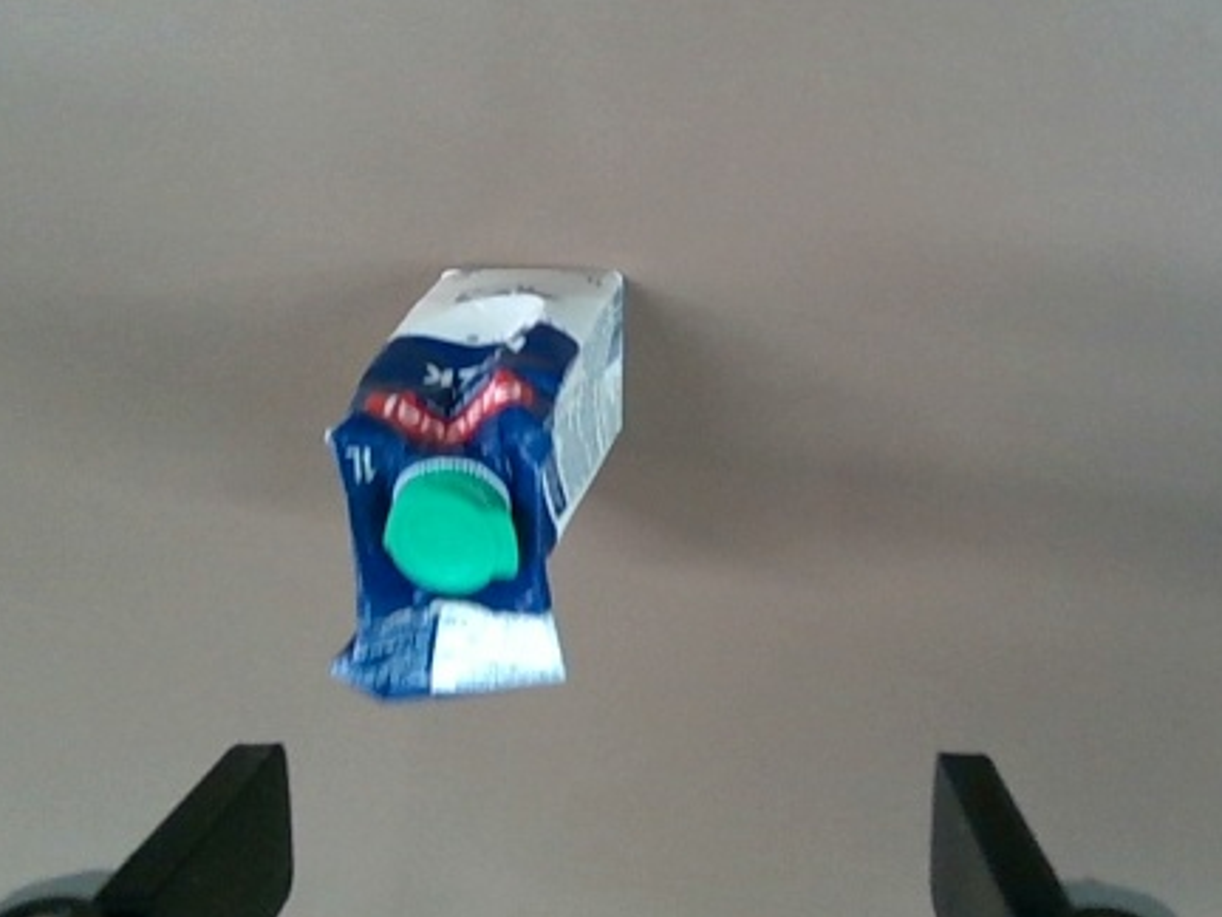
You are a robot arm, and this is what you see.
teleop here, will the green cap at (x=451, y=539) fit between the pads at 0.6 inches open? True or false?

False

